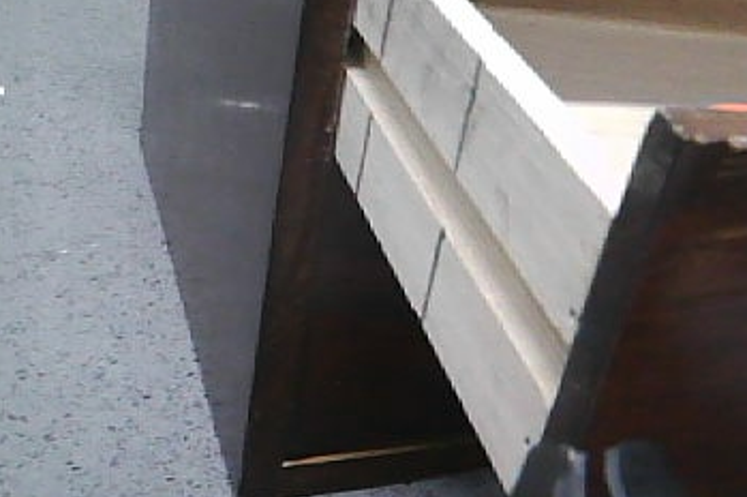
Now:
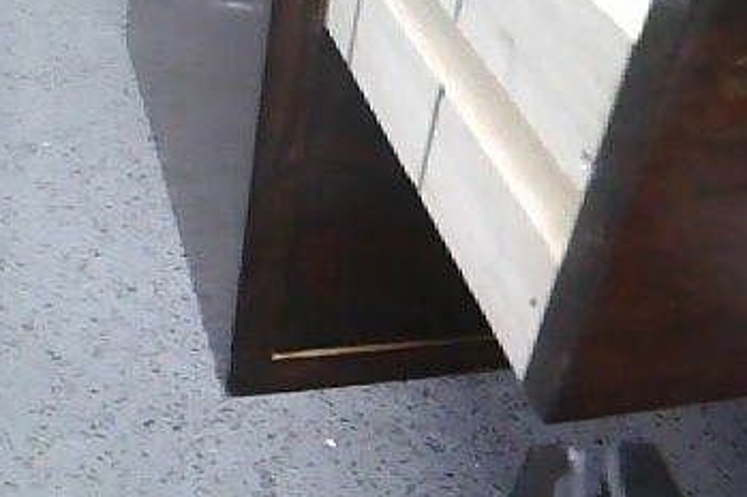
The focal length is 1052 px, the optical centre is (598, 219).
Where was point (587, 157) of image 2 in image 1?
[574, 314]
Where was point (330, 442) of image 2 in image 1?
out of view
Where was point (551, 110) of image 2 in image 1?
[542, 266]
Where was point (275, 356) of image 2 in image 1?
[284, 463]
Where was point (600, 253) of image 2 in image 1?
[587, 402]
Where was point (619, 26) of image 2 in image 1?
[601, 201]
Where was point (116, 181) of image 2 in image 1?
[131, 287]
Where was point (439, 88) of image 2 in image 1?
[440, 230]
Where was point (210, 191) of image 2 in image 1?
[224, 304]
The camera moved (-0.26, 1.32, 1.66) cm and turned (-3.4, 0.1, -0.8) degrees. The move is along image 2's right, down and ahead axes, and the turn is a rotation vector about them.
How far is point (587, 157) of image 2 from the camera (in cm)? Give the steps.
Match in image 1: (574, 314)
Lens distortion: small
Without the rotation = (574, 314) rotated by (3.4, -0.1, 0.8) degrees = (571, 251)
Parallax in y = 251 - 157 = 94 px
Pixels from centre = 251 - 219 = 32 px
Depth = (focal length × move down - pixels from centre × move ahead) / parallax = (1052 × 1.32 - 32 × 1.66) / 94 = (1388.64 - 53.12) / 94 = 1335.52 / 94 = 14.2 cm
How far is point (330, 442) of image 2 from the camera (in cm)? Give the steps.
Match in image 1: out of view, so can't triangulate
Depth ≈ 29.9 cm
